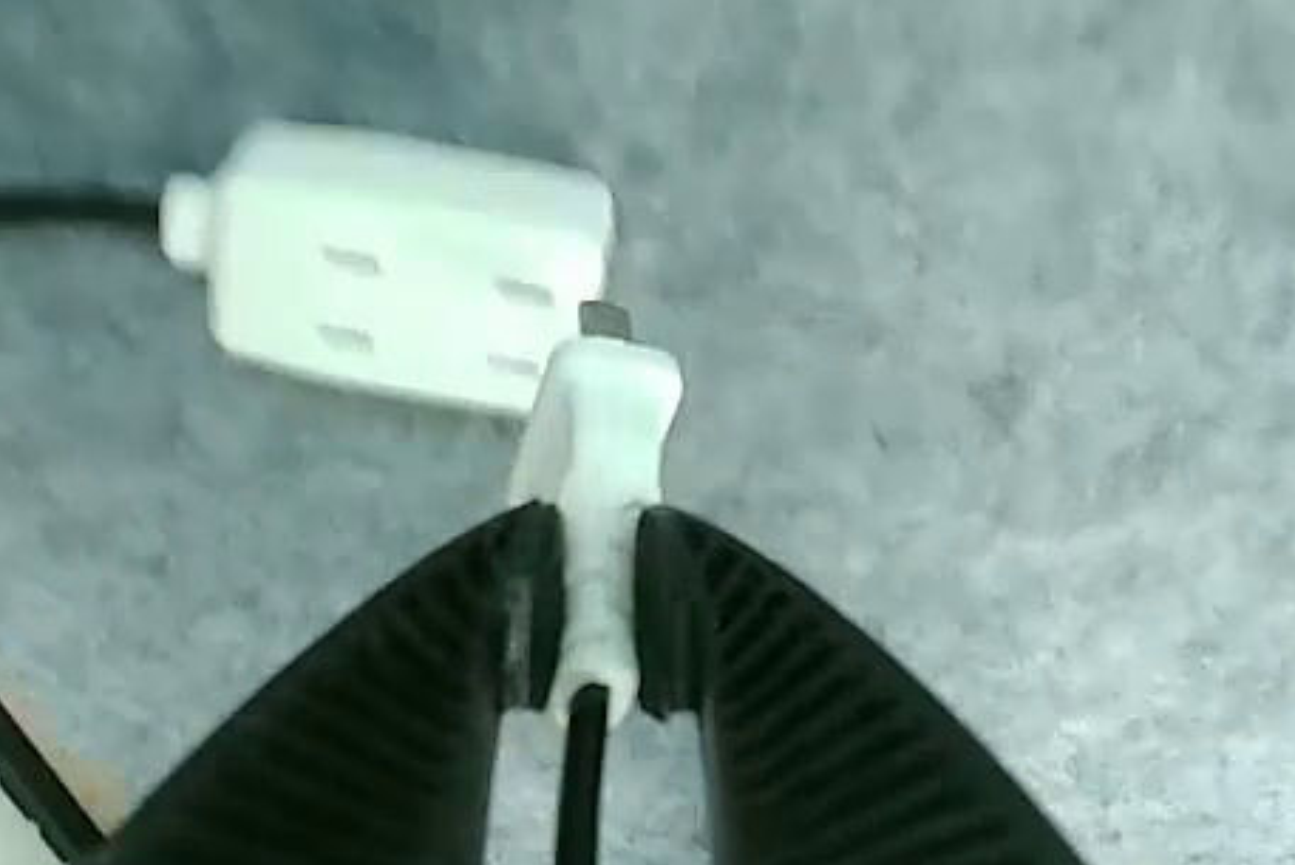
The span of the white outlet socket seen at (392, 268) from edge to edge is 1.3 inches.
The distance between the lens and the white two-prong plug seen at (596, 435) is 5.5 inches.
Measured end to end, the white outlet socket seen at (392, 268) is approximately 2.2 inches.
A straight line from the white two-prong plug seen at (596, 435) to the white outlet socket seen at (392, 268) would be 1.5 inches long.
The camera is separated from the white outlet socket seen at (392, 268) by 6.3 inches.
